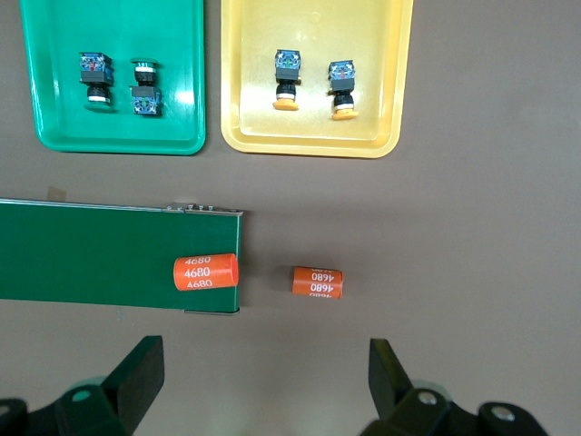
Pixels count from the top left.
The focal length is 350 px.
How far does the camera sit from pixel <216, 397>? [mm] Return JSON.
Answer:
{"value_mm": 640}
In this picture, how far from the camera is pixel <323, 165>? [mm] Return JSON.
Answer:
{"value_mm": 555}
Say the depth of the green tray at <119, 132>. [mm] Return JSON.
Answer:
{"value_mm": 543}
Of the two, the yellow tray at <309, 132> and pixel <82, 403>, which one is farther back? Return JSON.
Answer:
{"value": "yellow tray at <309, 132>"}
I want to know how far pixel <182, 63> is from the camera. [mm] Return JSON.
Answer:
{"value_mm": 522}
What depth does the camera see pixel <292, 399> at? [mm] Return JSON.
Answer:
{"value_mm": 642}
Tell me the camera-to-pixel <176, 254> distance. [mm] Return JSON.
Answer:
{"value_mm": 516}
